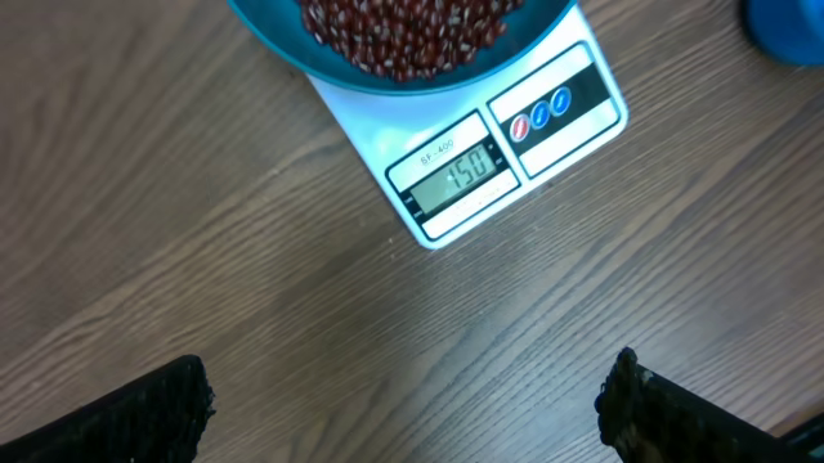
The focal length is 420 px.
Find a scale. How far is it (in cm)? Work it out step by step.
Pixel: (461, 147)
Edge pixels: (369, 167), (588, 28)
Size in pixels = sqrt((588 - 369)^2 + (167 - 28)^2) = 259 px
Physical size: about 15.3 cm
Depth = focal length * physical size / size in pixels = 420 * 15.3 / 259 = 24.8 cm
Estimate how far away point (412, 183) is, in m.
0.26
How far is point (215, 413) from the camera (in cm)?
30.2
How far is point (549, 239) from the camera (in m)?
0.28
